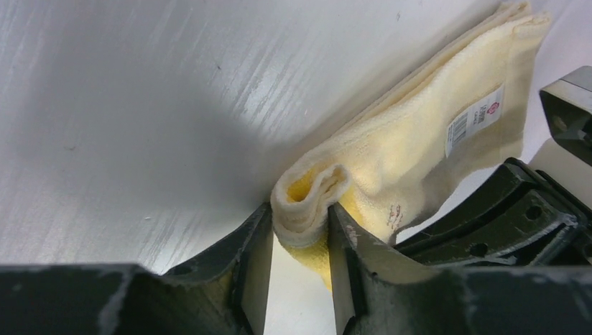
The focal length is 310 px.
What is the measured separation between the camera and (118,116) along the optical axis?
0.09 metres

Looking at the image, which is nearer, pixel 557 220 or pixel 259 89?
pixel 259 89

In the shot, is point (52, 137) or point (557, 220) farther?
point (557, 220)

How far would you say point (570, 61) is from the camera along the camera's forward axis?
0.30 meters

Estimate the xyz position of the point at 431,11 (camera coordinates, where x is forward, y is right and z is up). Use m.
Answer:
(0.143, 0.063, 0.073)

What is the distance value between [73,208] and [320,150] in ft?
0.30

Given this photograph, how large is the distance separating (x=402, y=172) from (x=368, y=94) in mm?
54

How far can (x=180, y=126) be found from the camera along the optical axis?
0.10m

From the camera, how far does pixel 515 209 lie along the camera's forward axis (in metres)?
0.16

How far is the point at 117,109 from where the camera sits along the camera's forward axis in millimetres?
88

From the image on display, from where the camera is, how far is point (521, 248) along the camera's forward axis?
0.16m

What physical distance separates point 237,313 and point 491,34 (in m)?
0.18

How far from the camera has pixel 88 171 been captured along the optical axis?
0.09 metres

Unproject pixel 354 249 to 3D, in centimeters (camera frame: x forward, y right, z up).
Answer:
(8.7, 1.7, -2.3)

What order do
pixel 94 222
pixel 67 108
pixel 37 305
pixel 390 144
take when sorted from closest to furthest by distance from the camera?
pixel 37 305 → pixel 67 108 → pixel 94 222 → pixel 390 144

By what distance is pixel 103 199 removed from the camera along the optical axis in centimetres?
10.1

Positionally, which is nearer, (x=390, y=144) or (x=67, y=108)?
(x=67, y=108)

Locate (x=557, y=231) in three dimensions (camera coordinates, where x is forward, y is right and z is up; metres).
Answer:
(0.147, 0.128, -0.031)

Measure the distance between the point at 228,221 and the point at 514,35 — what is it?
17.8 cm

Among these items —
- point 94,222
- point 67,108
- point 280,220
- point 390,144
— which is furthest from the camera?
point 390,144

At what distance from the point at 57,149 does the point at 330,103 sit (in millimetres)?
99

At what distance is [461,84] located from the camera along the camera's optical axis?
6.42 inches

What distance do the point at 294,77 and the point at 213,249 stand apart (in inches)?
2.68
